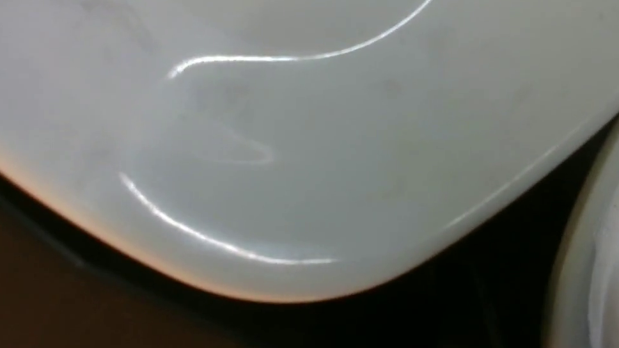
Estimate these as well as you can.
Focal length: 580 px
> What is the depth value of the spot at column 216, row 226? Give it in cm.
9.8 cm from the camera.
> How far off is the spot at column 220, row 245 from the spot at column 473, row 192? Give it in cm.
It's about 4.3 cm.
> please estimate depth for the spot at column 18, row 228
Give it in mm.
About 89 mm from the camera.
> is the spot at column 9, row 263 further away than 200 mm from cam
no
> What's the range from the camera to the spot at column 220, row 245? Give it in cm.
It's 9.6 cm away.
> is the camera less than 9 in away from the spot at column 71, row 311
yes
